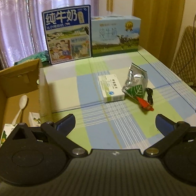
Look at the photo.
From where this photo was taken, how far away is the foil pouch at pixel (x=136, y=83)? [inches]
16.9

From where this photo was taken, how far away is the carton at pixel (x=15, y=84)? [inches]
14.6

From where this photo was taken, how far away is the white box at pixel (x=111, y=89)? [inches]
16.9

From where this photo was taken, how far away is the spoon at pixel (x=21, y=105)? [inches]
13.9

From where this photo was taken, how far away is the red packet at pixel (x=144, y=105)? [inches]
14.1

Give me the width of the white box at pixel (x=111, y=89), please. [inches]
2.9

